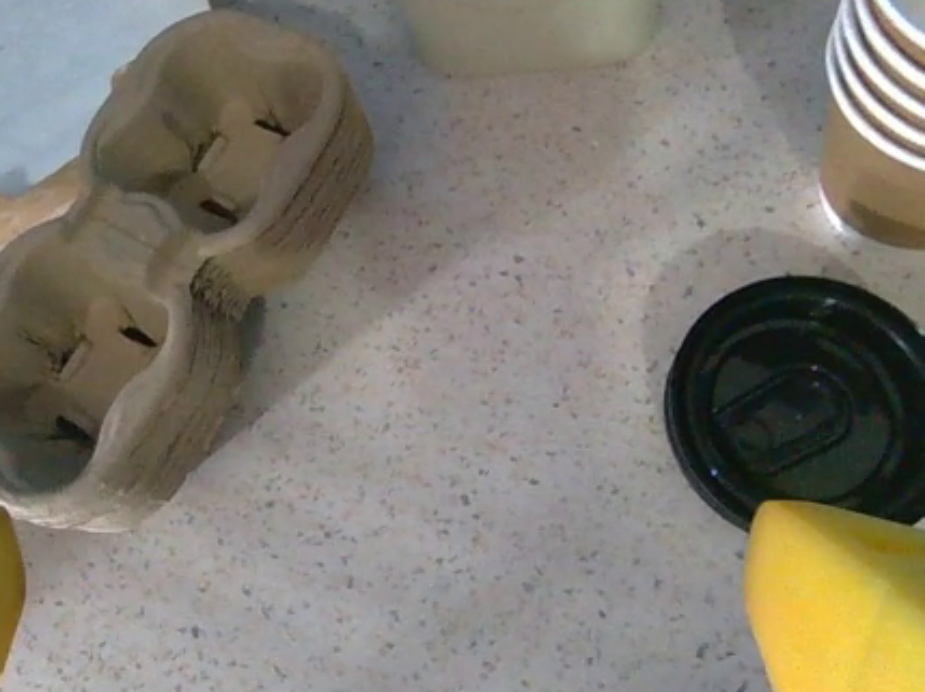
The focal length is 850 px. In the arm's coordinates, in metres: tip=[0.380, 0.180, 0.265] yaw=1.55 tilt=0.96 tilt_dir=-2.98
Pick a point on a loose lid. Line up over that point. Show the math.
Loose lid: at (813, 399)
Going straight down, the gripper lands at: (553, 633)
Gap right in the image ~ 0.100 m
Gap up in the image ~ 0.072 m
Image right, in the arm's axes = (cos(yaw), sin(yaw)) = (cos(1.55), sin(1.55)) = (0.021, 1.000)
Image up, in the arm's axes = (-sin(yaw), cos(yaw)) = (-1.000, 0.021)
Move = gap right * image right + gap up * image up = 0.100 * (0.021, 1.000) + 0.072 * (-1.000, 0.021) = (-0.070, 0.102) m
Target = tip + move = (0.380, 0.180) + (-0.070, 0.102) = (0.310, 0.282) m
Length of the move = sqrt((-0.070)**2 + 0.102**2) = 0.124 m
Already lined up (within 0.02 m)? 0.124 >= 0.02, so no
